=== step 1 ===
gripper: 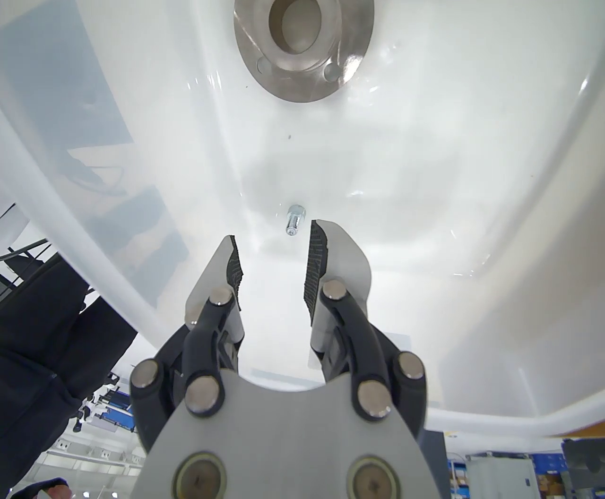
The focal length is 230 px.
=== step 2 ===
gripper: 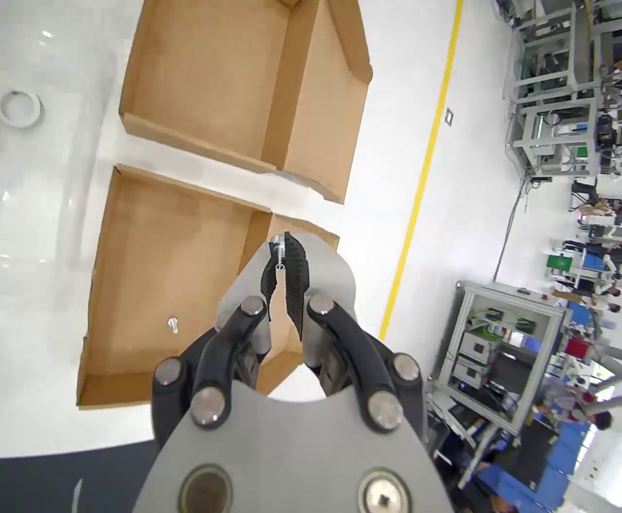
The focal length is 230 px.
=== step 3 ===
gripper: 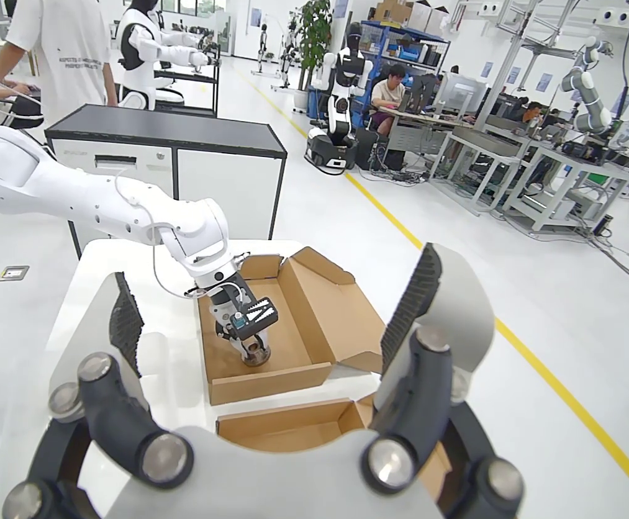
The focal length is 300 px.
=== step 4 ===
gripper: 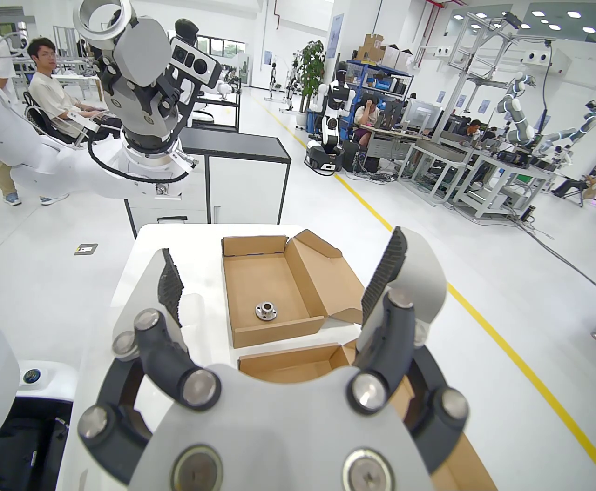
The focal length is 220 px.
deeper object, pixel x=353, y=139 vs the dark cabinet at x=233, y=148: pixel x=353, y=139
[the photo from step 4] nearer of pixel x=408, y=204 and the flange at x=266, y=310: the flange at x=266, y=310
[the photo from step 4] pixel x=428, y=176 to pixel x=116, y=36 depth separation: 152 inches
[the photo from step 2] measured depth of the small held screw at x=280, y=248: 5 inches
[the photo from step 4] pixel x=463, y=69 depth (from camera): 122 inches
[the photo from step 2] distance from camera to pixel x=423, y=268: 85 inches
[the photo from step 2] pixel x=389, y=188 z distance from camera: 67 inches
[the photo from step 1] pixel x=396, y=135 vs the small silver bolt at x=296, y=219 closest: pixel x=396, y=135
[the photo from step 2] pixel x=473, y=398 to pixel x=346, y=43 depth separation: 74 inches
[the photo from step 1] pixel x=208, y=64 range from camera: 4 inches
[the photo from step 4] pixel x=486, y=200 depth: 121 inches
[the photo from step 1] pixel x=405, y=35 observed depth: 3 inches
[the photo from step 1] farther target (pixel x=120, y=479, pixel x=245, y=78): pixel x=120, y=479
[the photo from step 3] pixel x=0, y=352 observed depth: 44 inches
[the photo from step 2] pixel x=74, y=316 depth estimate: 13 inches
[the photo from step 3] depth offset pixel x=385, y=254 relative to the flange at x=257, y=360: 72 inches
